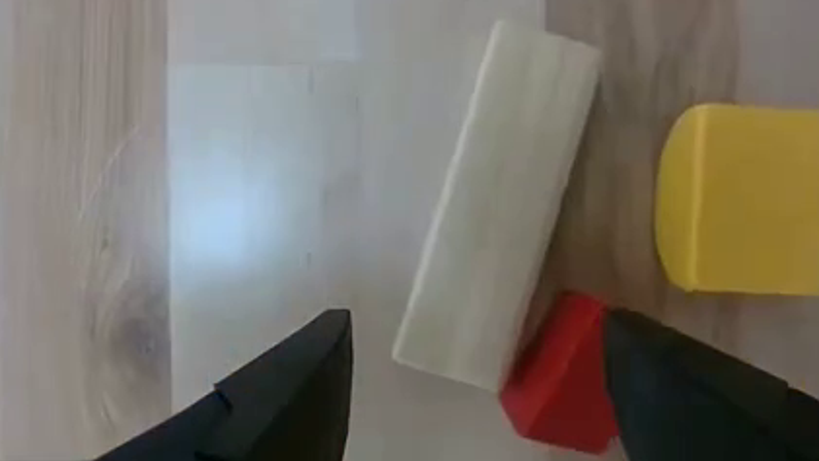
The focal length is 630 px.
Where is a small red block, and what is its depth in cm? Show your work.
Position in the image: (557, 376)
Endpoints: (550, 309), (562, 449)
Size in the image = √((562 − 550)² + (449 − 309)²) = 141 px
Real size ≈ 3.0 cm
Depth = focal length × real size ÷ size in the image = 630 × 3.0 ÷ 141 = 13.4 cm
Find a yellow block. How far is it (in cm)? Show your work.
Position in the image: (747, 201)
Endpoints: (741, 292), (745, 105)
Size in the image = √((745 − 741)² + (292 − 105)²) = 187 px
Real size ≈ 3.8 cm
Depth = focal length × real size ÷ size in the image = 630 × 3.8 ÷ 187 = 12.8 cm
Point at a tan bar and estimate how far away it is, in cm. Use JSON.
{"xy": [495, 209], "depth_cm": 13.3}
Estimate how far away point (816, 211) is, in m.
0.129
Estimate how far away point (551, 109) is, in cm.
13.3
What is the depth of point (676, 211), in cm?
13.6
